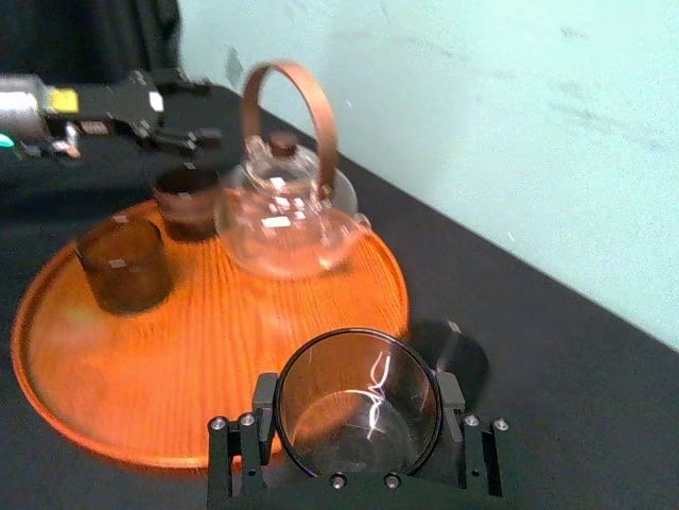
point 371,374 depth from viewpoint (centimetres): 19.8
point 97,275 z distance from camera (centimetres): 33.0
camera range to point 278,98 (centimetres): 74.2
